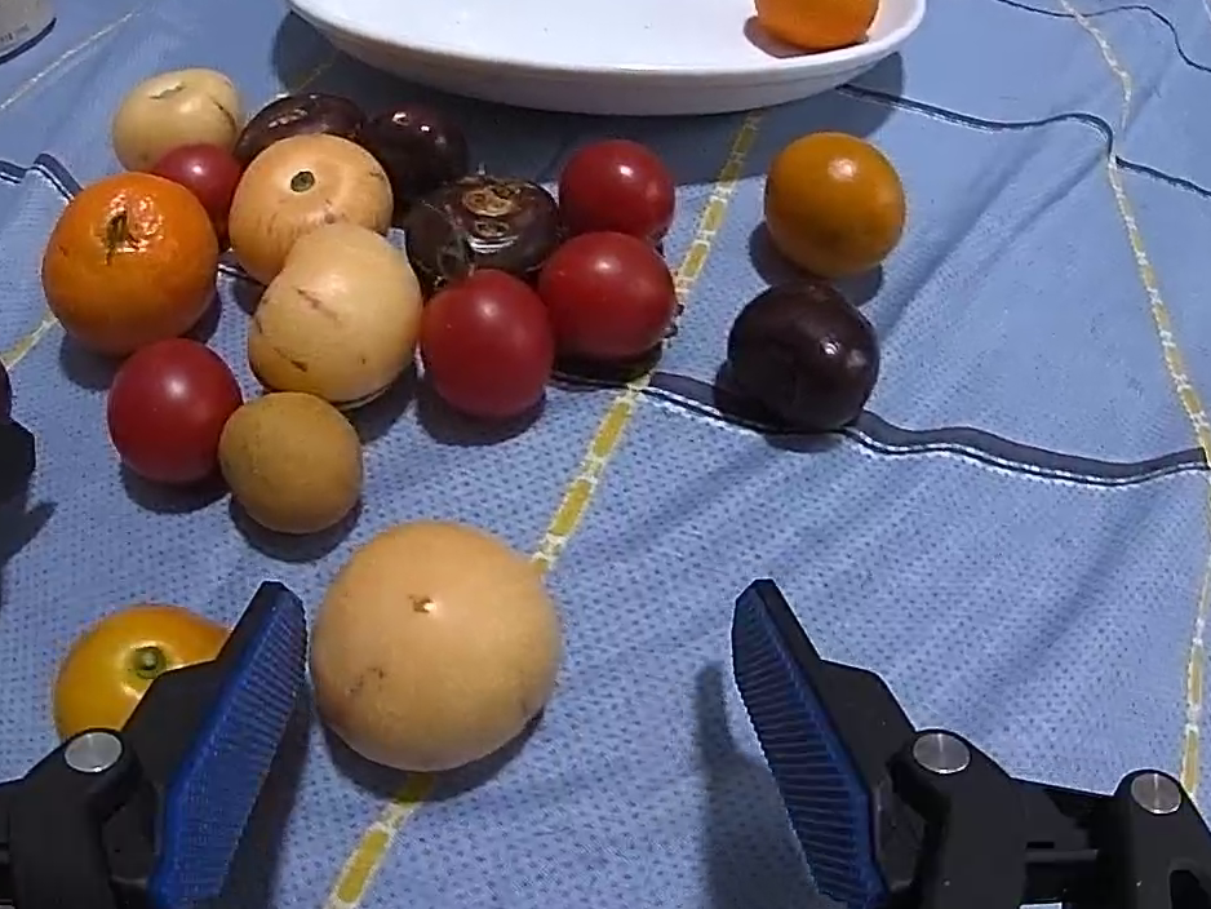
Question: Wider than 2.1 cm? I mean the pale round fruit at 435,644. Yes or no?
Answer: Yes

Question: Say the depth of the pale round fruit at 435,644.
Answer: 11 cm

